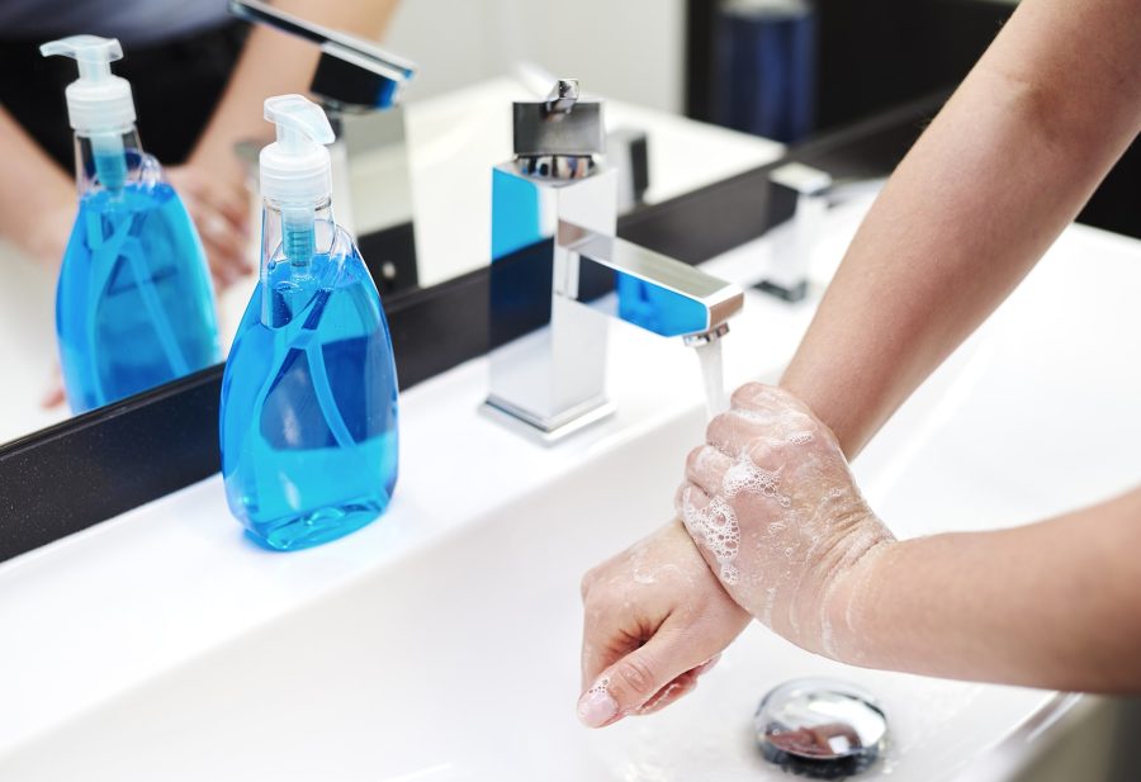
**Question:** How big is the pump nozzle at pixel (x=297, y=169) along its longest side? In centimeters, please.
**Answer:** 6.8 cm

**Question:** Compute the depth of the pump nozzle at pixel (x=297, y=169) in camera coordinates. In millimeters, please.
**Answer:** 767 mm

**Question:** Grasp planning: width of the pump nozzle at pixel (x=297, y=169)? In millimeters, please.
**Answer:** 29 mm

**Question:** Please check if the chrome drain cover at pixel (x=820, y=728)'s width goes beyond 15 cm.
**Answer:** no

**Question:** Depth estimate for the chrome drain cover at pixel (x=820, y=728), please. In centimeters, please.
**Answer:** 85.9 cm

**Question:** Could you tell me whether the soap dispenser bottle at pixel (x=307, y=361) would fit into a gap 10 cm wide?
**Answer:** yes

